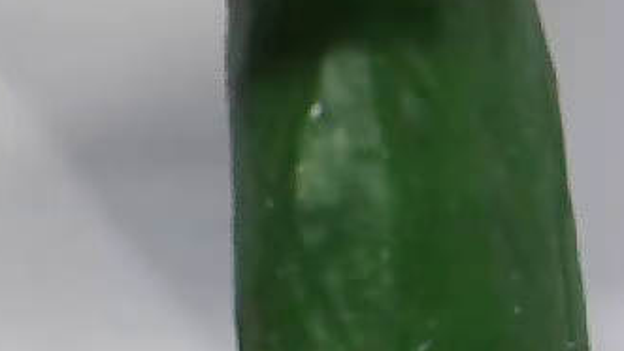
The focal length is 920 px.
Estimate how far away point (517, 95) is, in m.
0.11
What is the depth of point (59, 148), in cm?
17.8
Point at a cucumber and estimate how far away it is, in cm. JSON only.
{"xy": [410, 289], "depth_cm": 10.1}
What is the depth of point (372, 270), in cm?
10.2
